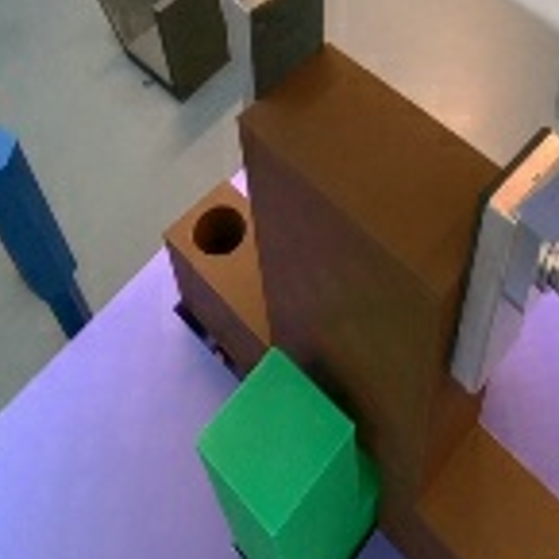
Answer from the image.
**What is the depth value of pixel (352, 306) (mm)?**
148 mm

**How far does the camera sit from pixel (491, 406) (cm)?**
20.9 cm

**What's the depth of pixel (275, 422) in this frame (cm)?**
15.3 cm

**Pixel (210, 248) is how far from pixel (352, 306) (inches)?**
4.5 in

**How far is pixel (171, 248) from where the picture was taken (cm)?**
24.3 cm

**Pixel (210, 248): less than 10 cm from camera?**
Nope

